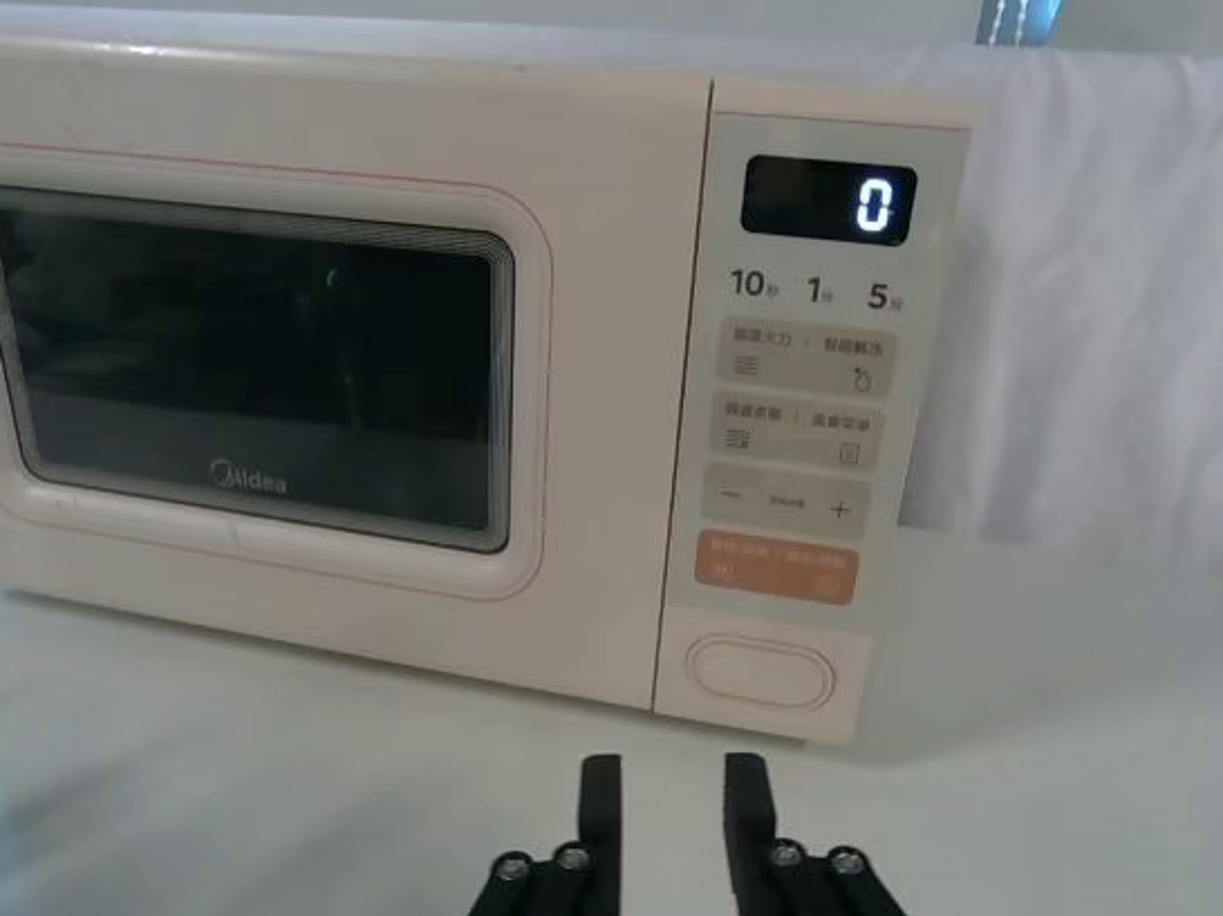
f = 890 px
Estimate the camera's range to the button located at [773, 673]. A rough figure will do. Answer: 34 cm.
